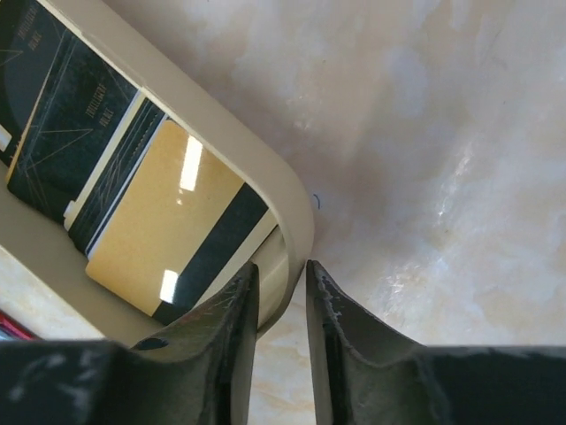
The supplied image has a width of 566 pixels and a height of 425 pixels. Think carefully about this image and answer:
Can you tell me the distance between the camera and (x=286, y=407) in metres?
0.20

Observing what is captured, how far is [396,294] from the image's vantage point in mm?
166

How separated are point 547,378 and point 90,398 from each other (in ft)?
0.12

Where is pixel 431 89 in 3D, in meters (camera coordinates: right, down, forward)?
(0.054, -0.044, 0.137)

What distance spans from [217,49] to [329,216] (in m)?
0.08

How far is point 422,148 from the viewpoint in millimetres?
144

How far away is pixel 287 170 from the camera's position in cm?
14.7

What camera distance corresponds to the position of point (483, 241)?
0.487ft

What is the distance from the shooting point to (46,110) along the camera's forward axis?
0.584 ft

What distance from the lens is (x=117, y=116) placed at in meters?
0.17

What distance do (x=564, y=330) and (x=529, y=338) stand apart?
13 mm

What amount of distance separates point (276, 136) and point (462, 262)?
9.2 cm

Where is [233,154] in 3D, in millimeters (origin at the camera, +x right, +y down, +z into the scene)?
(-17, -20, 131)

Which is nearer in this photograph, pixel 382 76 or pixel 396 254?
pixel 382 76

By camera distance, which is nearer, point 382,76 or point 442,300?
point 382,76

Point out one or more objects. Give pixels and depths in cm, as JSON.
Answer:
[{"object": "gold-tan card", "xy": [156, 213], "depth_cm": 17.3}]

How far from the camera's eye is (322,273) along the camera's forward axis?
0.414 feet

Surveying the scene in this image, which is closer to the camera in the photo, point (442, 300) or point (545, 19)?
point (545, 19)
